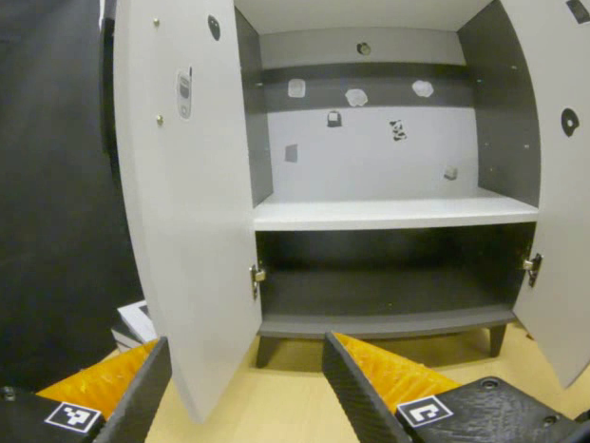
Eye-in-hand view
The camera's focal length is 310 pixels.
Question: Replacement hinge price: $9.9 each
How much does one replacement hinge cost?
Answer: $9.9

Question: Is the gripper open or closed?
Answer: Open

Question: i need the depth for the white cabinet located at (390, 213)
Write numbers in words.
Answer: forty-two centimetres

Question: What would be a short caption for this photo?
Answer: Robot gripper facing an open cabinet

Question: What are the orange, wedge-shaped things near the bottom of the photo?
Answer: They are the fingers of the gripper.

Question: In this picture, how far from the camera is the spot at (290, 353)? Write numbers in words.
Answer: fifty-four centimetres

